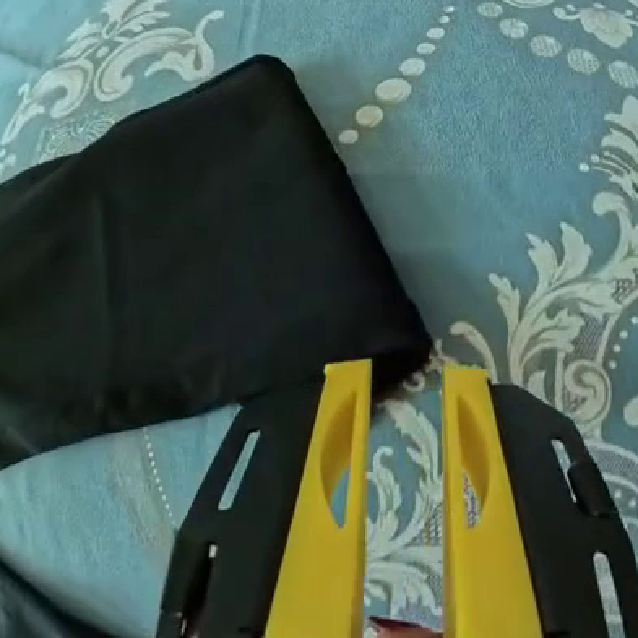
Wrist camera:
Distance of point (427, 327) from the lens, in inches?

8.9 in or so.

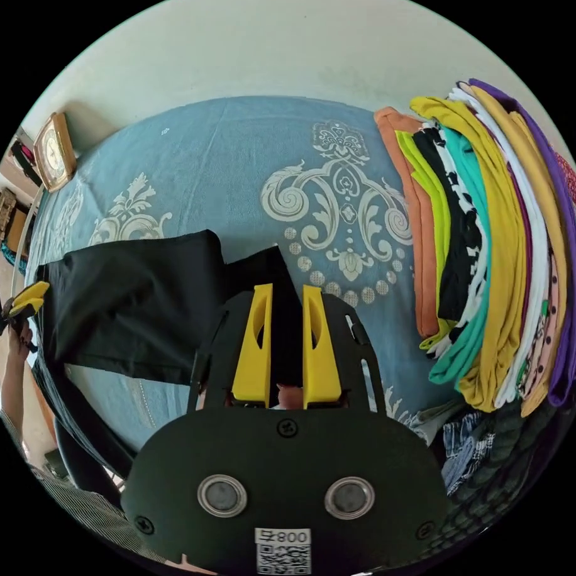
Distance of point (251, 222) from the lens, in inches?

9.5 in or so.

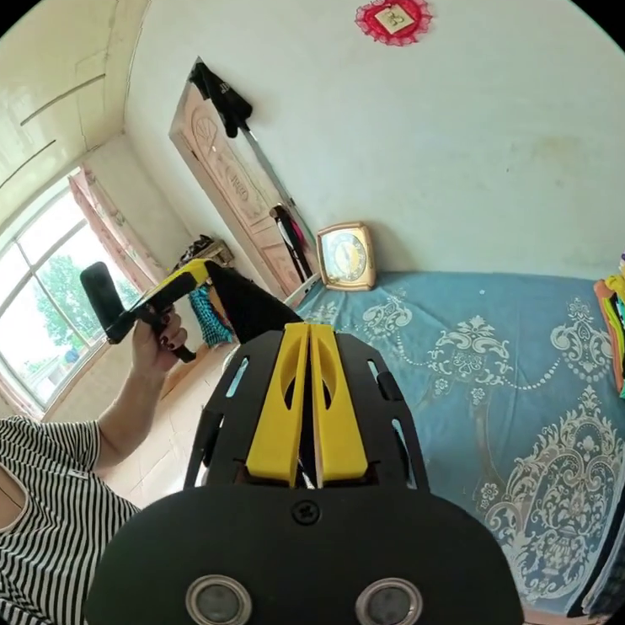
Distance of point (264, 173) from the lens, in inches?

57.3 in or so.

